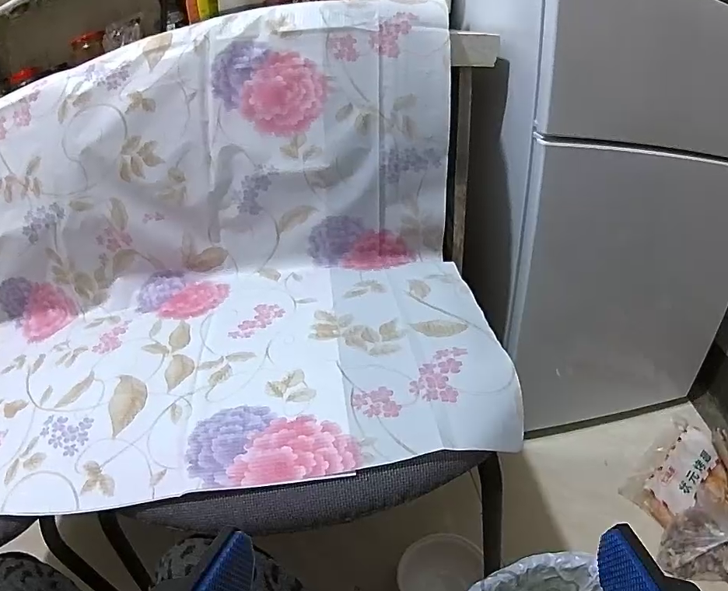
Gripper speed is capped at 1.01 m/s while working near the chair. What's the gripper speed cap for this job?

1.01 m/s

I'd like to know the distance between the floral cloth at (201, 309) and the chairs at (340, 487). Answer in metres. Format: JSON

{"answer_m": 0.32}

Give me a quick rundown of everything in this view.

A white sheet with pink and purple flowers is draped over dark chair seating in the middle. A grey two-door fridge stands on the right, with plastic food bags on the floor beside it. Blue gripper tips show at the bottom, near a lined bin and a pale round container on the floor.

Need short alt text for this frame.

A flower-print sheet covers dark chair seating next to a grey fridge, seen from above a gripper.

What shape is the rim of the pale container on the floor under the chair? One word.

Round

